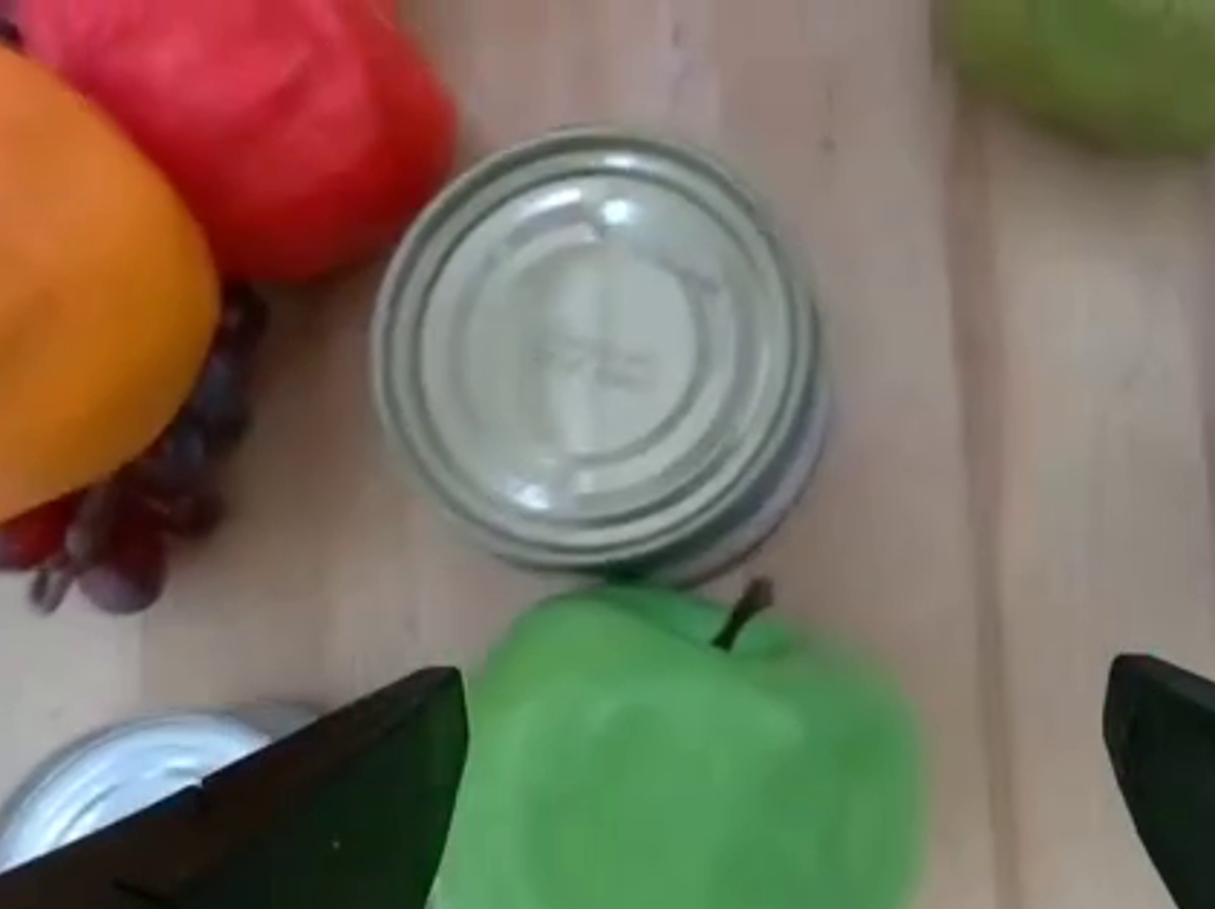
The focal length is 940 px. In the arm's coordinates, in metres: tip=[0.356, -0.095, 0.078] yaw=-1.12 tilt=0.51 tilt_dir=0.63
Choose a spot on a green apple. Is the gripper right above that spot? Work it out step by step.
Green apple: at (673, 823)
Where the gripper would land: (783, 688)
Gap right in the image ≈ -0.016 m
Gap up in the image ≈ -0.019 m
Image right, in the arm's axes = (cos(yaw), sin(yaw)) = (cos(-1.12), sin(-1.12)) = (0.436, -0.900)
Image up, in the arm's axes = (-sin(yaw), cos(yaw)) = (0.900, 0.436)
Move = gap right × image right + gap up × image up = -0.016 × (0.436, -0.900) + (-0.019) × (0.900, 0.436) = (-0.024, 0.006) m
Goal = tip + move = (0.356, -0.095) + (-0.024, 0.006) = (0.332, -0.089) m
Distance to move = √((-0.024)² + 0.006²) = 0.025 m
Lined up (within 0.02 m)? 0.025 ≥ 0.02, so no
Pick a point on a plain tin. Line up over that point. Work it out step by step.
Plain tin: at (595, 347)
Where the gripper would land: (783, 688)
Gap right in the image ≈ -0.031 m
Gap up in the image ≈ 0.058 m
Image right, in the arm's axes = (cos(yaw), sin(yaw)) = (cos(-1.12), sin(-1.12)) = (0.436, -0.900)
Image up, in the arm's axes = (-sin(yaw), cos(yaw)) = (0.900, 0.436)
Move = gap right × image right + gap up × image up = -0.031 × (0.436, -0.900) + 0.058 × (0.900, 0.436) = (0.039, 0.053) m
Goal = tip + move = (0.356, -0.095) + (0.039, 0.053) = (0.395, -0.042) m
Distance to move = √(0.039² + 0.053²) = 0.066 m
Lined up before the move (within 0.02 m)? 0.066 ≥ 0.02, so no
